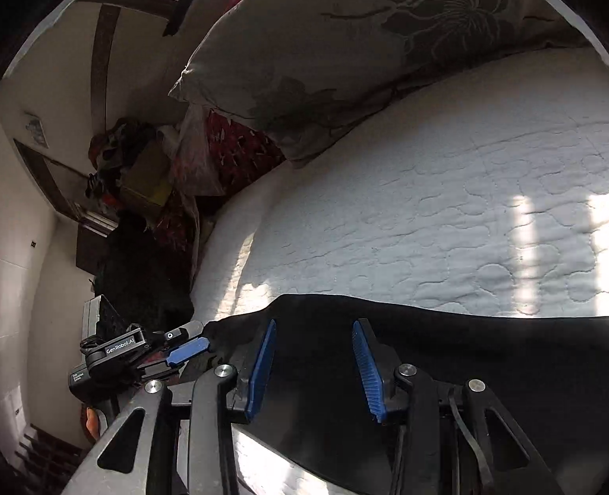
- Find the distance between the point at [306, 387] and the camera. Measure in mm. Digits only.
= 167
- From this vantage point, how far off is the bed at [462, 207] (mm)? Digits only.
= 134
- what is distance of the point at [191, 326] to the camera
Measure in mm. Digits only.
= 235
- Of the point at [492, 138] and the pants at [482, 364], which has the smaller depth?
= pants at [482, 364]
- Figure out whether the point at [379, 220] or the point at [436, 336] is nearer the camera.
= point at [436, 336]
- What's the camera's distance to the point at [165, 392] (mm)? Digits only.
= 62
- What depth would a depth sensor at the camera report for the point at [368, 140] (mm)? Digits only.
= 263
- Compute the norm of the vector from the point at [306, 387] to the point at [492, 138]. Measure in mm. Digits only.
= 243
